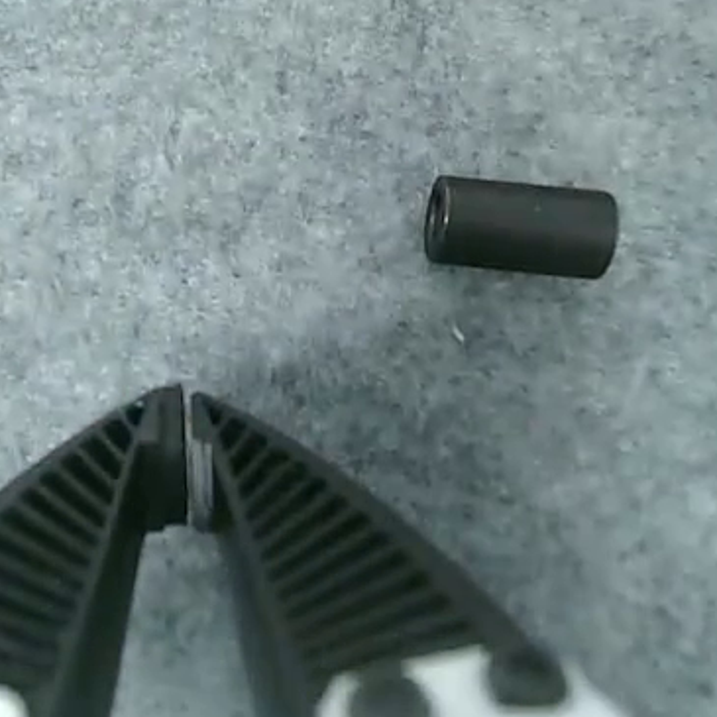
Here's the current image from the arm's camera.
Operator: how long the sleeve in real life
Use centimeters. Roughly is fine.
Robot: 4 cm
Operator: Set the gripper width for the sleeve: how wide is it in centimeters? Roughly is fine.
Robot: 2 cm
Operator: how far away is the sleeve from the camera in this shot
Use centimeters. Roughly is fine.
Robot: 17 cm
